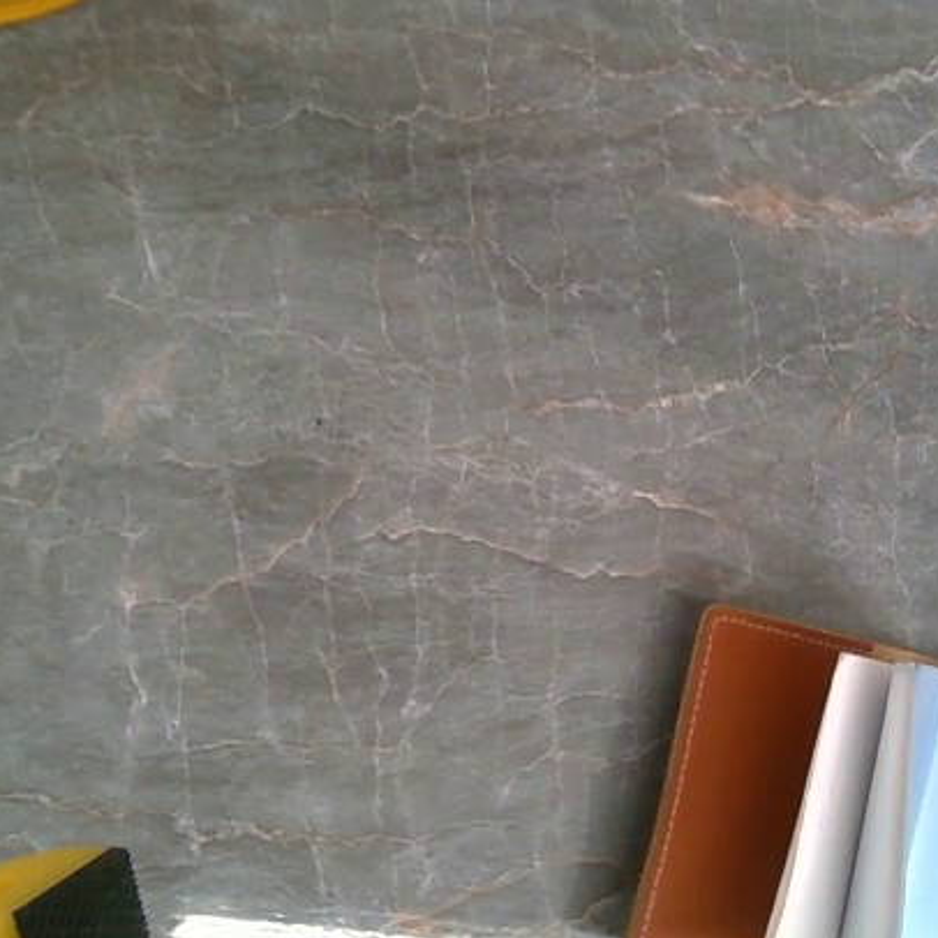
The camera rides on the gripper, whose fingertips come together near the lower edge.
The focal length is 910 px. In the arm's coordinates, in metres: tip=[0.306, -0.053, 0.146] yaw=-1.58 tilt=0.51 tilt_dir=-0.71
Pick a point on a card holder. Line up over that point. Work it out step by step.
Card holder: at (733, 809)
Where the gripper would land: (401, 664)
Offset right in the image ≈ 0.084 m
Offset up in the image ≈ -0.043 m
Image right, in the arm's axes = (cos(yaw), sin(yaw)) = (cos(-1.58), sin(-1.58)) = (-0.009, -1.000)
Image up, in the arm's axes = (-sin(yaw), cos(yaw)) = (1.000, -0.009)
Move = offset right * image right + offset up * image up = 0.084 * (-0.009, -1.000) + (-0.043) * (1.000, -0.009) = (-0.044, -0.084) m
Target = tip + move = (0.306, -0.053) + (-0.044, -0.084) = (0.262, -0.137) m
Length of the move = sqrt((-0.044)^2 + (-0.084)^2) = 0.095 m
Lined up before moving (within 0.02 m)? 0.095 >= 0.02, so no
